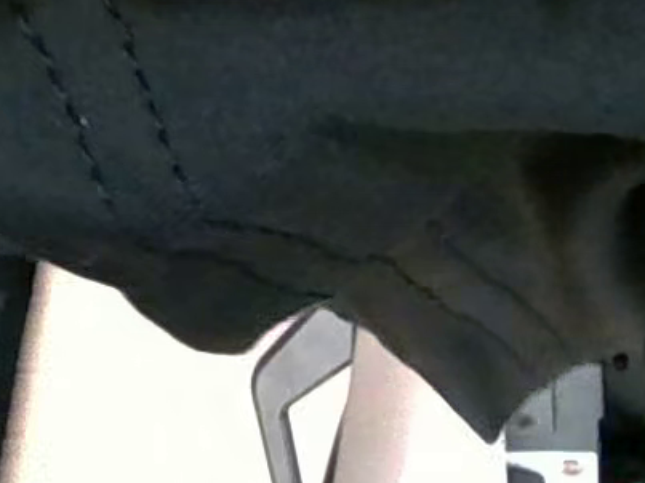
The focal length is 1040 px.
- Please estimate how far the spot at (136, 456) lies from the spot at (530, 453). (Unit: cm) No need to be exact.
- About 48 centimetres.
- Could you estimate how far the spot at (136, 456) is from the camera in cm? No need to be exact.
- About 94 centimetres.
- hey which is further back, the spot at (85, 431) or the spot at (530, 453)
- The spot at (85, 431).
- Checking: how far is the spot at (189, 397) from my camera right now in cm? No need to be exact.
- About 89 centimetres.
